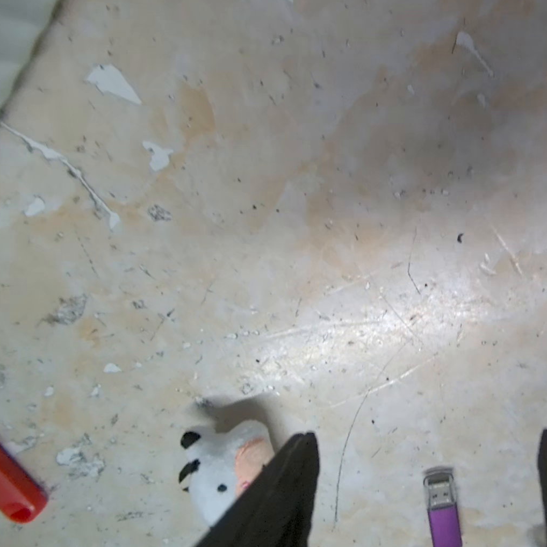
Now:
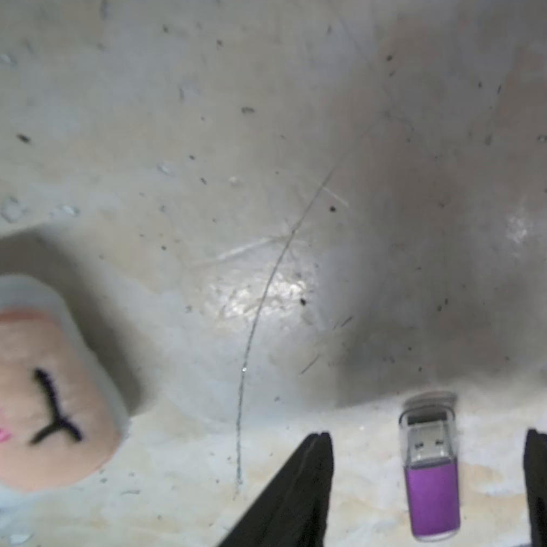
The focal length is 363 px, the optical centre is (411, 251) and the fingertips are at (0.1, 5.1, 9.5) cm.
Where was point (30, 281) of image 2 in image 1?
[257, 423]
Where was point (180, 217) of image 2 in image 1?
[318, 387]
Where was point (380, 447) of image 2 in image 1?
[413, 498]
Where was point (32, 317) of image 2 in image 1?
[261, 441]
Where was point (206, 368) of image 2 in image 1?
[324, 457]
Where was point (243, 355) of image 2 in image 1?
[342, 449]
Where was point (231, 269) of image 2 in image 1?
[340, 409]
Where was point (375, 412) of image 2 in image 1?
[410, 477]
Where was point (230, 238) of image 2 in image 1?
[340, 395]
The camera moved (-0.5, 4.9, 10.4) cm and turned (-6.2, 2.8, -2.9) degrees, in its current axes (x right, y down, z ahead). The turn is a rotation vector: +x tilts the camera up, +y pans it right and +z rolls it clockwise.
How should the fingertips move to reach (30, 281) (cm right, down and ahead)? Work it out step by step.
Match in image 1: (257, 423)
Lens distortion: small
Without the rotation = (257, 423) rotated by (6.2, -2.8, 2.9) degrees = (235, 372)
Parallax in x = 235 - 30 = 205 px
Pixels from centre = 235 - 411 = -176 px
Depth = (focal length * move right - pixels from centre * move ahead) / parallax = (363 * (-0.5) - (-176) * 10.4) / 205 = (-181.5 - (-1830.4)) / 205 = 1648.9 / 205 = 8.0 cm
Right of the camera = (x - centre x) * depth / focal length = (30 - 411) * 8.0 / 363 = -8.4 cm
Down from the camera = (y - centre y) * depth / focal length = (281 - 251) * 8.0 / 363 = 0.7 cm
Offset = (right, down, depth) - fingertips = (-8.4, 0.7, 8.0) - (0.1, 5.1, 9.5) = (-8.5, -4.4, -1.5) cm
Between the fingers? no
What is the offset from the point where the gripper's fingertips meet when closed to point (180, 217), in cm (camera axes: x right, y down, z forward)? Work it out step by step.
Match in image 1: (318, 387)
Lens distortion: small, but non-square pixels can throw off triangulation
Depth: about 8.5 cm
Right of the camera = (x - centre x) * depth / focal length = (180 - 411) * 8.5 / 363 = -5.4 cm
Down from the camera = (y - centre y) * depth / focal length = (217 - 251) * 8.5 / 363 = -0.8 cm
Offset = (right, down, depth) - fingertips = (-5.4, -0.8, 8.5) - (0.1, 5.1, 9.5) = (-5.5, -5.9, -1.0) cm
Between the fingers? no
